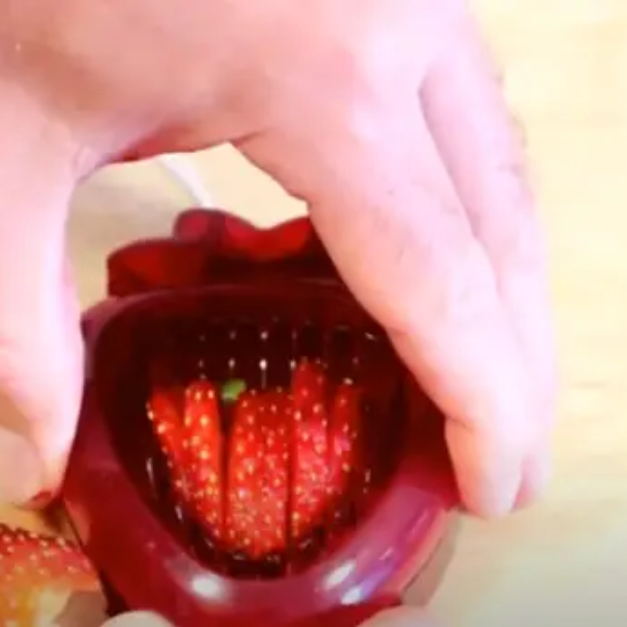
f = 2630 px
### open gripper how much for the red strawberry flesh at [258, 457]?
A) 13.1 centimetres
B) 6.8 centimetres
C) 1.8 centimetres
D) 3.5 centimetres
D) 3.5 centimetres

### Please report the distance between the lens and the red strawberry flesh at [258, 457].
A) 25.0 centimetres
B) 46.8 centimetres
B) 46.8 centimetres

